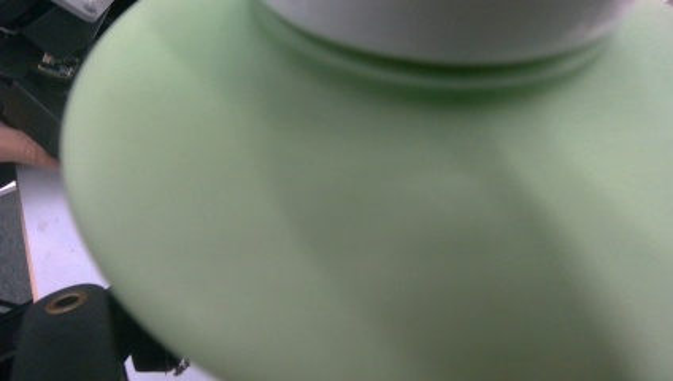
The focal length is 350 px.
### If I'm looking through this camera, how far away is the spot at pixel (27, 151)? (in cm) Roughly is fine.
The depth is 21 centimeters.

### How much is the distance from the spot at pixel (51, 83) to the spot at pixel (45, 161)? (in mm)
That's roughly 48 millimeters.

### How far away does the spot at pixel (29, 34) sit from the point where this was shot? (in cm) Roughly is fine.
Maybe 18 centimeters.

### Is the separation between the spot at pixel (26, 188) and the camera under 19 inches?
yes

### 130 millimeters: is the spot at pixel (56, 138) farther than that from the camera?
yes

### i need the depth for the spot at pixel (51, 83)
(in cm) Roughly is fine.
Roughly 20 centimeters.

